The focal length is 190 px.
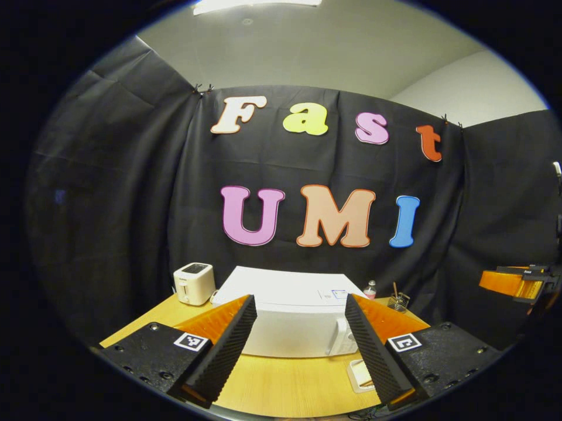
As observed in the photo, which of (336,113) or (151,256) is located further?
(336,113)

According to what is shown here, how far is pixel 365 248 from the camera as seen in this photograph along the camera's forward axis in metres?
0.778

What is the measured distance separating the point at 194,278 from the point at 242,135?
0.783m

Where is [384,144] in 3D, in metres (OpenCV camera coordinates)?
(0.516, -0.389, 0.785)

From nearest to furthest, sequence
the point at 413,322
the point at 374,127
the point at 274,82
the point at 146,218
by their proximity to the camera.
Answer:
the point at 413,322 → the point at 146,218 → the point at 374,127 → the point at 274,82

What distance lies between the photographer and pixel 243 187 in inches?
32.73

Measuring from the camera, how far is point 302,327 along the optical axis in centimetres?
35.1

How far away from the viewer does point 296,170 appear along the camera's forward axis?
808mm

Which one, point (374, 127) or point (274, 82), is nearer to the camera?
point (374, 127)

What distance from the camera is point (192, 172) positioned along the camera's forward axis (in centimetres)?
87.1

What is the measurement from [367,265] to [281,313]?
597mm

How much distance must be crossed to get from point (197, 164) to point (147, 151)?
29.1 cm

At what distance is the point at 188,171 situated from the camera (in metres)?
0.871

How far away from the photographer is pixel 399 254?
2.549 ft

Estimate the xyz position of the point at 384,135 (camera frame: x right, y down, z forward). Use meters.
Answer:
(0.524, -0.448, 0.791)

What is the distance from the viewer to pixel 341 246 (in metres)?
0.781

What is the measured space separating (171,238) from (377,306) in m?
0.992

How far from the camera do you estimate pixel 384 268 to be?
78.5 centimetres

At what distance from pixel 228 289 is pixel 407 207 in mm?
855

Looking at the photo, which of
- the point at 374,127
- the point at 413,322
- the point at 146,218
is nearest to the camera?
the point at 413,322

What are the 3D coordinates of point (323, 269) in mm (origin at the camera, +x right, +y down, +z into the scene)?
(188, 304, 792)

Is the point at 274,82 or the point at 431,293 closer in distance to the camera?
the point at 431,293

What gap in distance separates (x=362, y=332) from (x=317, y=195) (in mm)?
717
